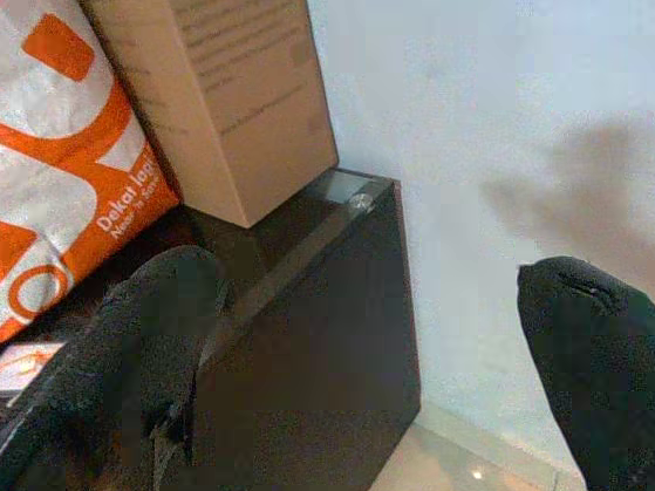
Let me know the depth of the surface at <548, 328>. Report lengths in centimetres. Its depth is about 8.8 cm.
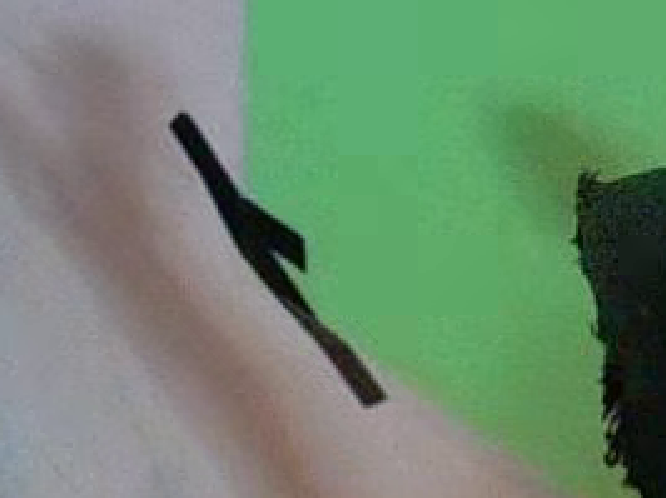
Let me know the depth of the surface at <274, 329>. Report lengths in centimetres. Its depth is about 39.4 cm.
